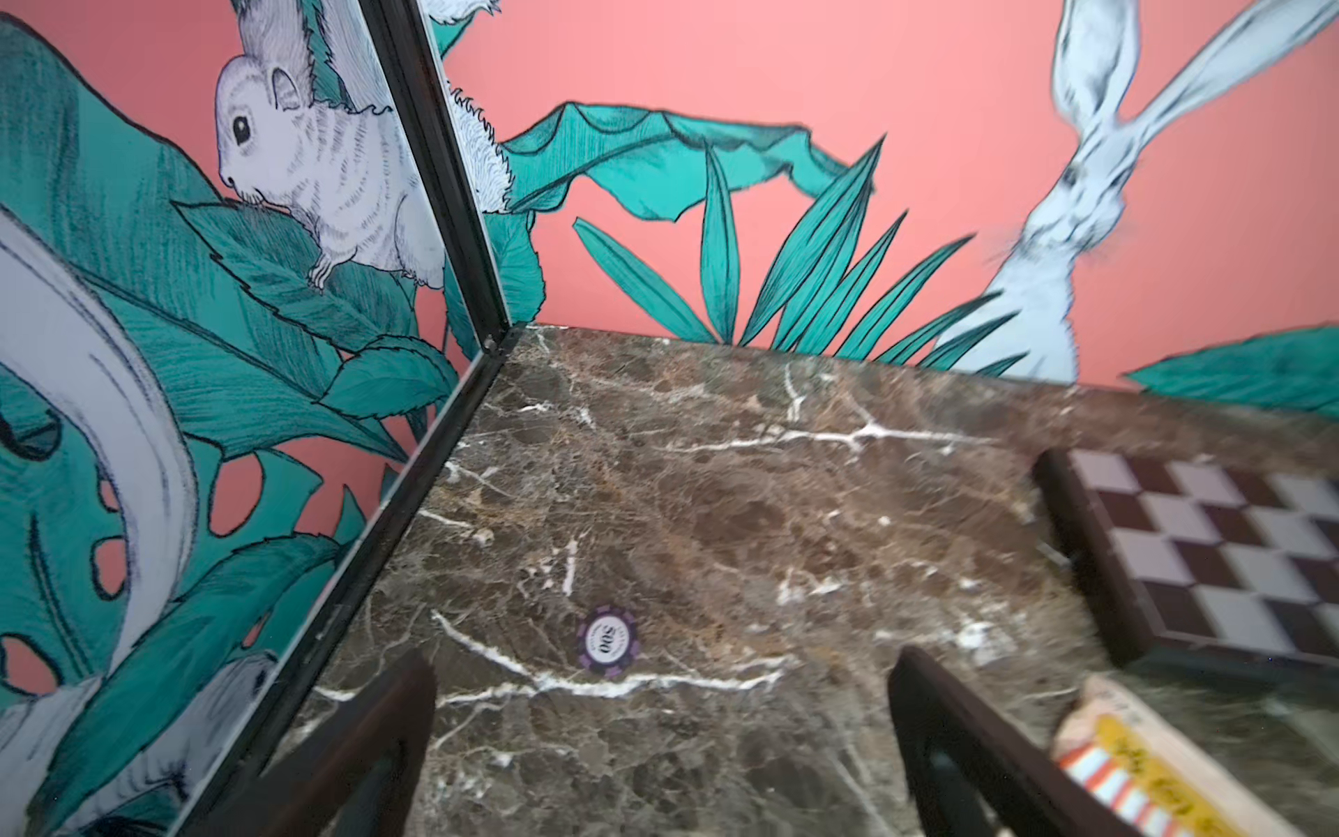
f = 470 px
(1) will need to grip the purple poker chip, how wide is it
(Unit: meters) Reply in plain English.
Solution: A gripper closing on the purple poker chip needs an opening of about 0.037 m.
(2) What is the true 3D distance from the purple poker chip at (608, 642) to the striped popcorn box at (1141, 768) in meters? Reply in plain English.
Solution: The purple poker chip at (608, 642) and the striped popcorn box at (1141, 768) are 0.296 m apart.
